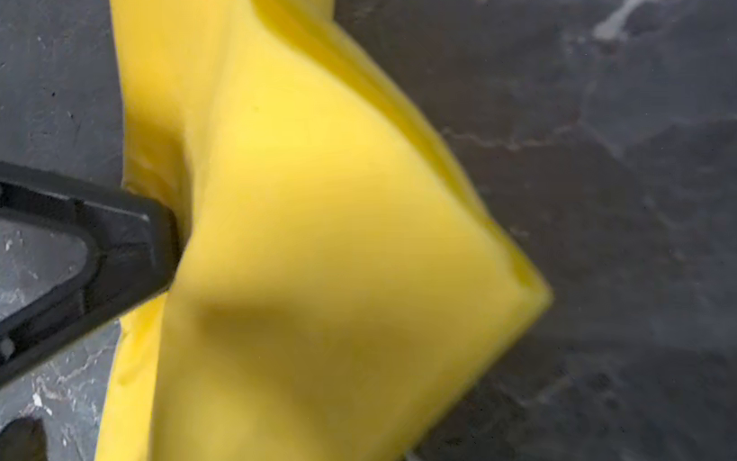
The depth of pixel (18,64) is eighteen centimetres.
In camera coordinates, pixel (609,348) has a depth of ten centimetres.
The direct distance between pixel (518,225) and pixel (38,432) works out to eight centimetres.
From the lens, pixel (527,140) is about ten centimetres away.
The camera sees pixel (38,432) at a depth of nine centimetres.
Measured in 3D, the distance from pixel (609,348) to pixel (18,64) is eighteen centimetres.
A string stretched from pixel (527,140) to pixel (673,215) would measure two centimetres.
